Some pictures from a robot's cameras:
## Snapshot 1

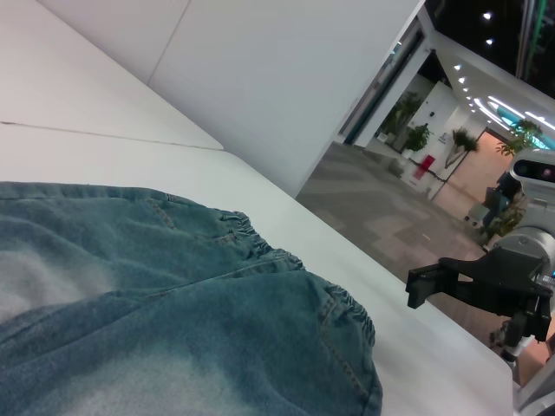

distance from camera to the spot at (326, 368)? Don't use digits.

Forty-four centimetres

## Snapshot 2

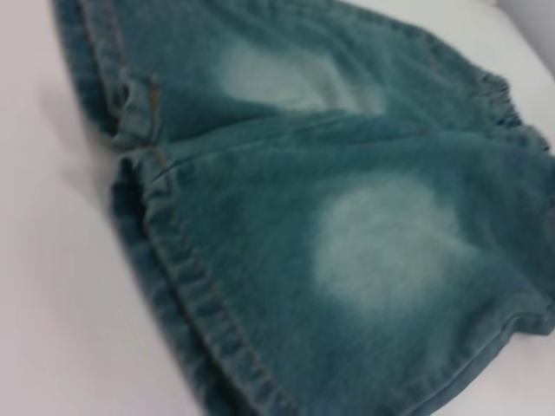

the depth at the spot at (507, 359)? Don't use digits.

Thirty-seven centimetres

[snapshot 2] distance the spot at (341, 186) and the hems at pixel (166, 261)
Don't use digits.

Thirteen centimetres

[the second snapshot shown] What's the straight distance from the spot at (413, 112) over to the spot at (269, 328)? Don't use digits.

Twenty-nine centimetres

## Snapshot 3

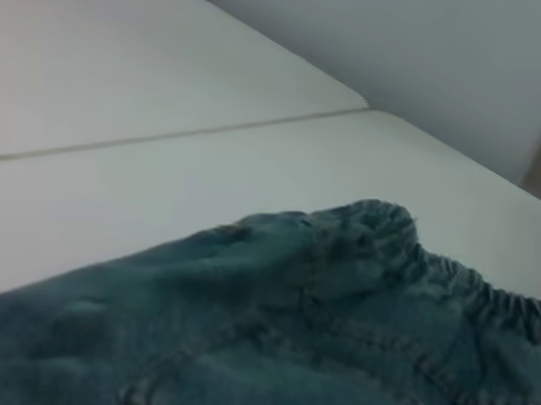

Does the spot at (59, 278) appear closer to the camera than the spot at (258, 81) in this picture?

Yes

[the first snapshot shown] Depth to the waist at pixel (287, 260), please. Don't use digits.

Fifty-five centimetres

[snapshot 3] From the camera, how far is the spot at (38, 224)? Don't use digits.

Forty-seven centimetres

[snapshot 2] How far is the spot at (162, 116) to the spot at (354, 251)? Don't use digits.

Fourteen centimetres

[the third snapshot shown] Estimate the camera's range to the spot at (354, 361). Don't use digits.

Forty-five centimetres

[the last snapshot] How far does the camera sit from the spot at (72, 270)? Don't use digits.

Forty-two centimetres

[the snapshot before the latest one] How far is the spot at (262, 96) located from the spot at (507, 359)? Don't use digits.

Twenty-five centimetres

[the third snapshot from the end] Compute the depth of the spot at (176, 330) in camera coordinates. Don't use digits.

Thirty-five centimetres

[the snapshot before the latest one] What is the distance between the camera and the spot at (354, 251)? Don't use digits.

Thirty-two centimetres

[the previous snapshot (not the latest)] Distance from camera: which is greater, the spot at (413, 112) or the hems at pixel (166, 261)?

The spot at (413, 112)

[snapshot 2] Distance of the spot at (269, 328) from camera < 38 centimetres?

Yes

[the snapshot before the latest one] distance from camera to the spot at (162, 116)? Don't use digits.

Twenty-six centimetres

